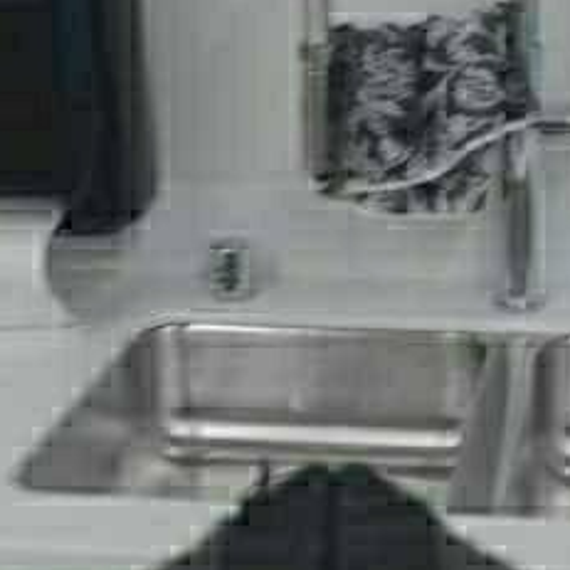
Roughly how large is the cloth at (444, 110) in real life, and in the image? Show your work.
Actual span ≈ 17.3 cm
Opposite edges: (334, 117), (534, 105)
Span in pixels = √((534 - 334)² + (117 - 105)²) = 200 px
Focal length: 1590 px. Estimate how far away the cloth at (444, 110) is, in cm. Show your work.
Distance = focal length · actual span / span in pixels = 1590 · 17.3 / 200 = 137.5 cm
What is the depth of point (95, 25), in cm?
132.3
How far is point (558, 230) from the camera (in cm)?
147.0
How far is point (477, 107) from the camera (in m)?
1.29
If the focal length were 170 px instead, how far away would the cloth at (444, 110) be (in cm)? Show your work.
Distance = focal length · actual span / span in pixels = 170 · 17.3 / 200 = 14.7 cm
